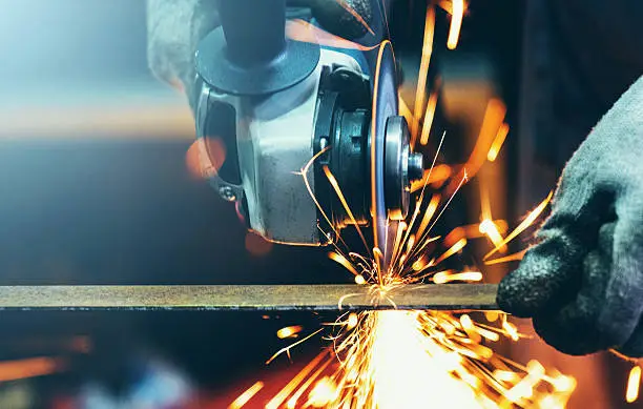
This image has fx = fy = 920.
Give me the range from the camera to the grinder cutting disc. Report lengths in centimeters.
Roughly 46.5 cm
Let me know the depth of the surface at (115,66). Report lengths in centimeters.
Roughly 68.5 cm
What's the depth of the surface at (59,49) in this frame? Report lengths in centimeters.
Roughly 69.1 cm
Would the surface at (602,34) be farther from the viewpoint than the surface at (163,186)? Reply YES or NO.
NO
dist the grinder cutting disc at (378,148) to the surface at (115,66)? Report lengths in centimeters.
Roughly 29.5 cm
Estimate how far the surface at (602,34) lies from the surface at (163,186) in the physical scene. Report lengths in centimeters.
Roughly 33.2 cm
